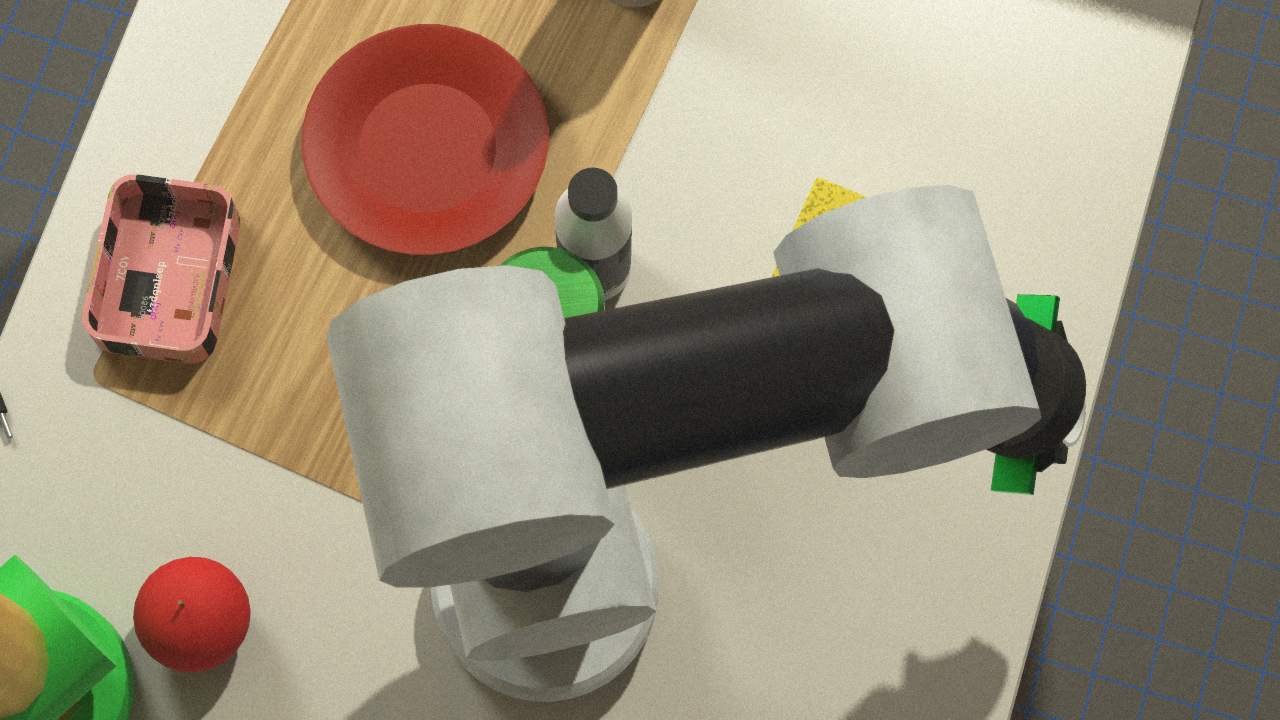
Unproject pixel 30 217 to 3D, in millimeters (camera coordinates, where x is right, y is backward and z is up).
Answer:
(-660, -2532, 154)

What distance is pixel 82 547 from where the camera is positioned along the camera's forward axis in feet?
4.879

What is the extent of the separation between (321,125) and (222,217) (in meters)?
0.089

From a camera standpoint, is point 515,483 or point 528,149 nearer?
point 515,483

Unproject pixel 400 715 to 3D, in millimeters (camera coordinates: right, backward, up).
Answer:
(-150, -1460, -222)

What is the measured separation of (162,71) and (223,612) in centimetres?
39.0

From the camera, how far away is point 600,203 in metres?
1.401

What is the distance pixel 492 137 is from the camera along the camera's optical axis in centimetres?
156.3

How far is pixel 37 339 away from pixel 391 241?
0.240 m

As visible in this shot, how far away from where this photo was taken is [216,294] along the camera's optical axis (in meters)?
1.503

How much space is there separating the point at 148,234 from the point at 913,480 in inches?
20.74

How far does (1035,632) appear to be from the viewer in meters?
2.418

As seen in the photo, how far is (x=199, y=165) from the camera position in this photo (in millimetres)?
1560

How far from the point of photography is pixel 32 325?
1.528 meters

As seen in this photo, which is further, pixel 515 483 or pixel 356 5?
pixel 356 5

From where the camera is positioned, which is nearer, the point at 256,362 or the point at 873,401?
the point at 873,401

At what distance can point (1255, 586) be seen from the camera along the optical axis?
243.4 centimetres
